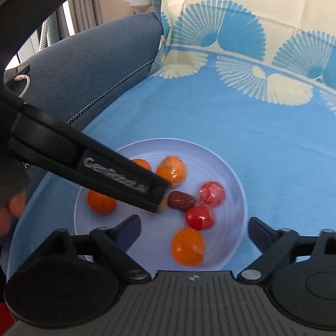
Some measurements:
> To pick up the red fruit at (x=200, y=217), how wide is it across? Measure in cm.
3.2 centimeters.
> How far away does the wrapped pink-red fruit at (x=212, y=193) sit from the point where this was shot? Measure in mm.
219 millimeters.
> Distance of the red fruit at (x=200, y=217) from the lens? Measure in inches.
7.8 inches.
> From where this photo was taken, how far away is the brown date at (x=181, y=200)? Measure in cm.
21.8 centimeters.
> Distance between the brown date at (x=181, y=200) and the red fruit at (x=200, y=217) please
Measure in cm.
3.2 centimeters.
